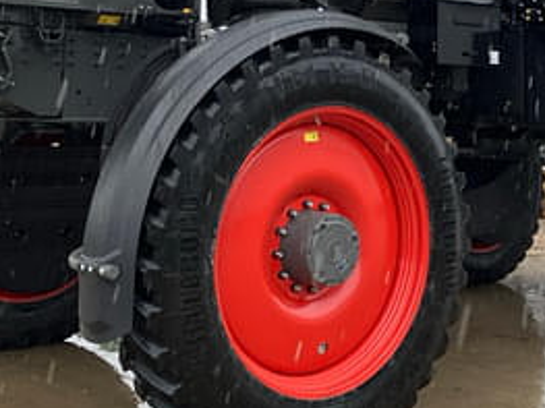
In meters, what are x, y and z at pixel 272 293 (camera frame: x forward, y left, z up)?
(3.75, 0.00, -0.31)

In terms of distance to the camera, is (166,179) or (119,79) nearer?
(166,179)

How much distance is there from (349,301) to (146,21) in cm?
135

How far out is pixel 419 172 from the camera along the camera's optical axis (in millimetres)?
4006

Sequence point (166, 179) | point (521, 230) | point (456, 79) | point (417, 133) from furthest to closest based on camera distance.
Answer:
1. point (521, 230)
2. point (456, 79)
3. point (417, 133)
4. point (166, 179)

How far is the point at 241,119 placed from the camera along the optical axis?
3.50 m

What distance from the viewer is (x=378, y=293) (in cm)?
400

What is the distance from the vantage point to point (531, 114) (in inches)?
208

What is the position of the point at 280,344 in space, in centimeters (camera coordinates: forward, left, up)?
(375, -3, -49)

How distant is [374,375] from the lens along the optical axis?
389cm

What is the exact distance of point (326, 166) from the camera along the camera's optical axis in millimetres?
3856

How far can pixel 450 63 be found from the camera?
200 inches

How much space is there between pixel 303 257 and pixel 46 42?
1.26 meters

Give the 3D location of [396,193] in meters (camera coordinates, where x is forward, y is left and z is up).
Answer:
(4.08, -0.48, 0.04)

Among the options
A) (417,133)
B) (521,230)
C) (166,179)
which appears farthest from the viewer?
(521,230)

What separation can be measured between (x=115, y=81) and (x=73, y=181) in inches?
28.7

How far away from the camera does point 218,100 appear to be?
3498 millimetres

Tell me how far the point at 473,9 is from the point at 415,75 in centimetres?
44

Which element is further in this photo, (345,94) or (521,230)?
(521,230)

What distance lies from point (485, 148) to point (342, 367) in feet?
8.26

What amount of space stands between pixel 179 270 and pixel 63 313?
2.35 meters

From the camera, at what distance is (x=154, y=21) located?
13.7 ft

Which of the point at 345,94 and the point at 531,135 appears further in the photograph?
the point at 531,135
